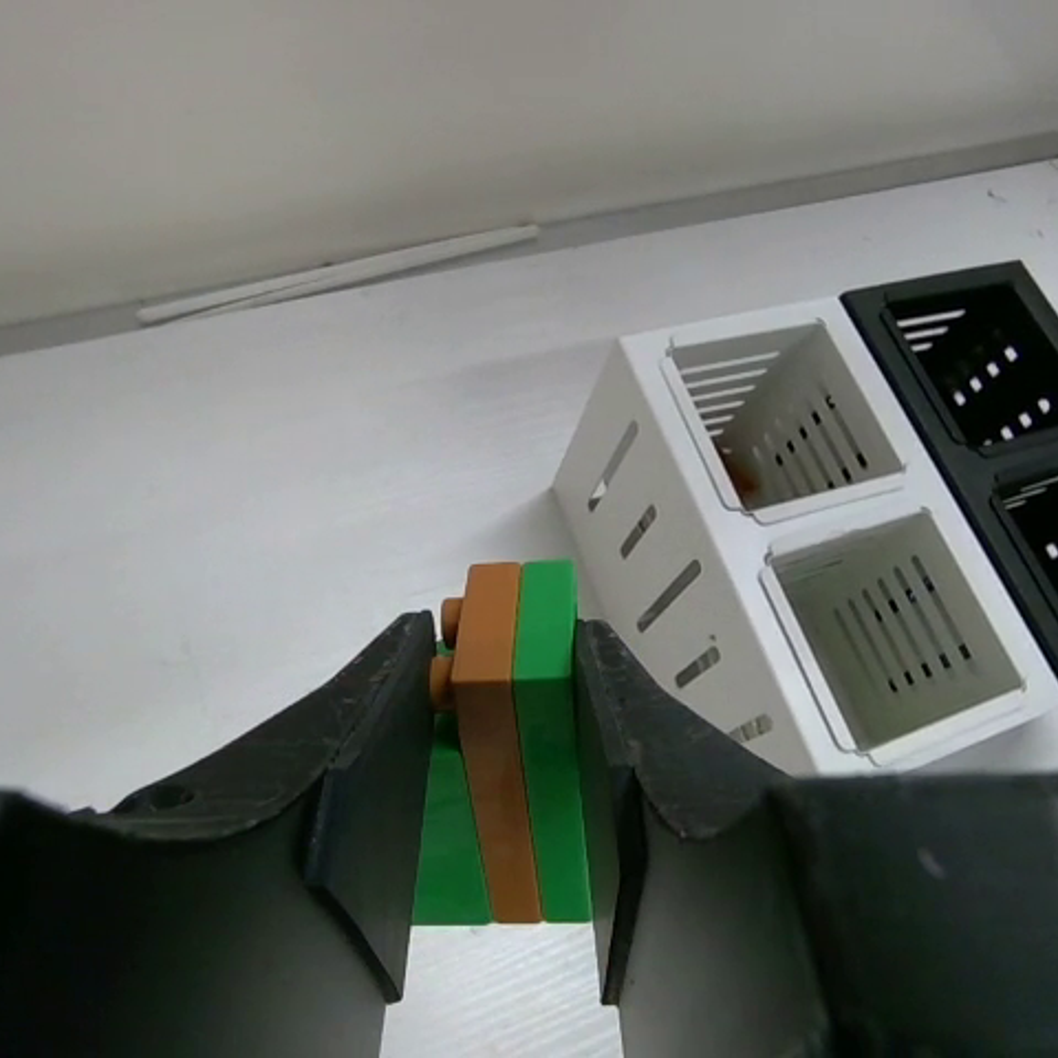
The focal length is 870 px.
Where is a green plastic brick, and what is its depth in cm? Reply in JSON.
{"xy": [552, 583], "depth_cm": 14.9}
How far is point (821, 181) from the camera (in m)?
0.61
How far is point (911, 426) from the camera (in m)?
0.35
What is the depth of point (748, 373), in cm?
38.4
